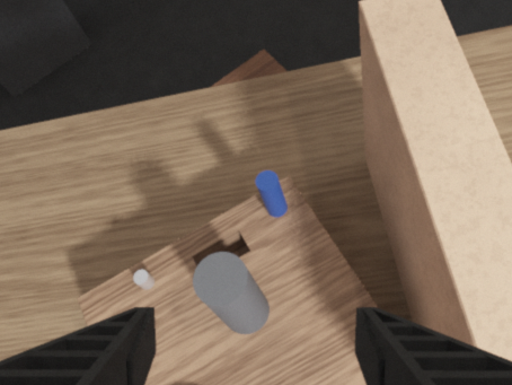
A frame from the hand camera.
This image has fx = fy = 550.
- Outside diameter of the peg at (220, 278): 1 inch
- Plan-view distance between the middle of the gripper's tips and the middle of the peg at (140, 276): 5 inches
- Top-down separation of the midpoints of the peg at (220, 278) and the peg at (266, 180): 3 inches
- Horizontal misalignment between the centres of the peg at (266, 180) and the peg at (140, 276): 4 inches
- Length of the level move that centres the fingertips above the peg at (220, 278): 3 inches
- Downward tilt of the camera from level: 61°
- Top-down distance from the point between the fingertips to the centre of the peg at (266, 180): 5 inches
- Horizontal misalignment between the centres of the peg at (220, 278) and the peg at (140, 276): 3 inches
